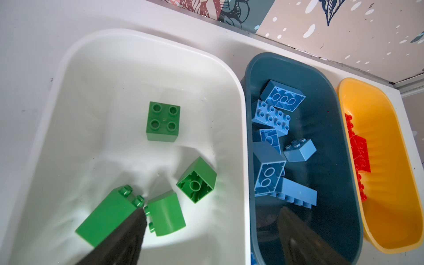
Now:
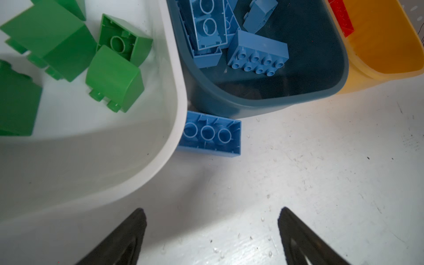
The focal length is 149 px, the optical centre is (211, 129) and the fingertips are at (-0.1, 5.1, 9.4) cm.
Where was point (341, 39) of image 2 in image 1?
[360, 215]
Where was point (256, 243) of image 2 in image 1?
out of view
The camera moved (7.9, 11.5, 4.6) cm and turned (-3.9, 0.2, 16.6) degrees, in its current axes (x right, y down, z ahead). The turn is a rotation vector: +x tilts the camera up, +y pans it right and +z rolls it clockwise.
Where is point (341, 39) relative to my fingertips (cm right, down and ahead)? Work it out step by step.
Same point in image 1: (360, 215)
Lens distortion: small, but non-square pixels can throw off triangulation
Depth ≈ 14.7 cm
Right of the camera ≈ 12.9 cm
Down from the camera ≈ -8.3 cm
Offset = (right, down, depth) − fingertips = (12.9, -8.3, 14.7) − (-0.1, 5.1, 9.4) = (13.0, -13.4, 5.3) cm
If I closed now, would that point be between the fingertips? no
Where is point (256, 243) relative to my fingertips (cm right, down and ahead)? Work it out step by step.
Same point in image 1: out of view, so can't triangulate
Depth ≈ 14.3 cm
Right of the camera ≈ 4.3 cm
Down from the camera ≈ 10.2 cm
Offset = (right, down, depth) − fingertips = (4.3, 10.2, 14.3) − (-0.1, 5.1, 9.4) = (4.4, 5.1, 4.9) cm
If I closed now, would that point be between the fingertips? no
